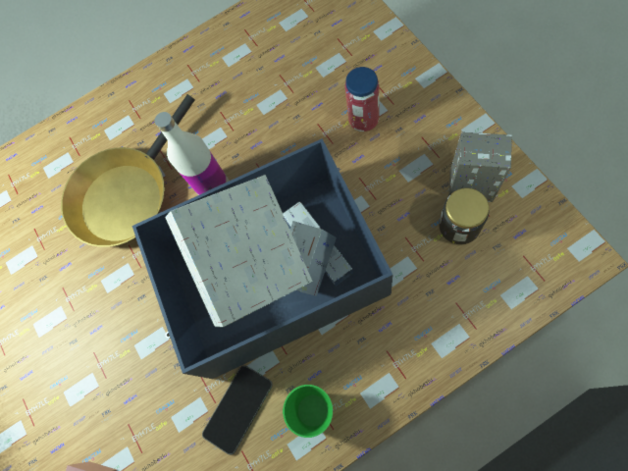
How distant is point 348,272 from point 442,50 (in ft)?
4.51

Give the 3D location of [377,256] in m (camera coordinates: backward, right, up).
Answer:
(-0.952, 0.116, -0.039)

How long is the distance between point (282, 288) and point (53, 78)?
1.89 m

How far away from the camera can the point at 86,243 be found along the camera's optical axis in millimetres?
1136

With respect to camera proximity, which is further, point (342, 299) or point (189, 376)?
point (189, 376)

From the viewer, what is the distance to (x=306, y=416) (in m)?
1.01

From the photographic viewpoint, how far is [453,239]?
1.06 meters

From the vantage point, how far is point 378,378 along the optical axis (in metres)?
1.02

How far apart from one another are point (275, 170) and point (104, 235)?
0.45m

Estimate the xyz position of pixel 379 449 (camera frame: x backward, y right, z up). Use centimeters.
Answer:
(-164.0, 20.6, -67.5)

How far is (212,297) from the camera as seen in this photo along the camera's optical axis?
854 millimetres

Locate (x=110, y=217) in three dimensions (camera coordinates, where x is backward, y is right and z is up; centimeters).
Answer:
(-119.6, -46.5, 4.1)

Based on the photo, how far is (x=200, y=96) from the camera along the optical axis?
127.5 cm

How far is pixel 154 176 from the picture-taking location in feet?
3.96

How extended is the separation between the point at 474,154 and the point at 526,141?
3.550 ft

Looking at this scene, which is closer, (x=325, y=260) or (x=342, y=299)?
(x=342, y=299)

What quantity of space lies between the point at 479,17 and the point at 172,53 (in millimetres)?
1354

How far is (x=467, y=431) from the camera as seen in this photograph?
1626mm

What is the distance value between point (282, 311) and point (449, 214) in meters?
0.39

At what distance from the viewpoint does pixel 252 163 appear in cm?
120.0
